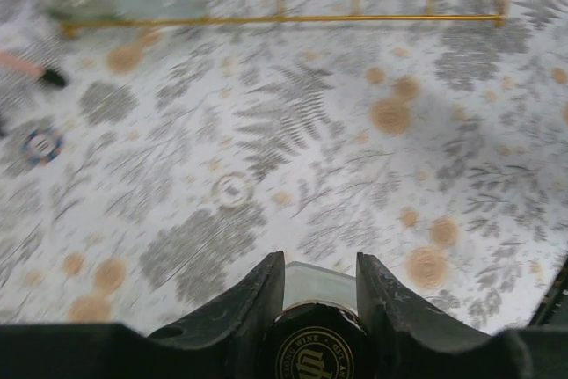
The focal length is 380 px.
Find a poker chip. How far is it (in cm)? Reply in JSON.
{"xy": [42, 145], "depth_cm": 39.7}
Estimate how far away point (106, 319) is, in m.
0.351
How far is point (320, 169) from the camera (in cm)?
40.2
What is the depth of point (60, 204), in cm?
38.1
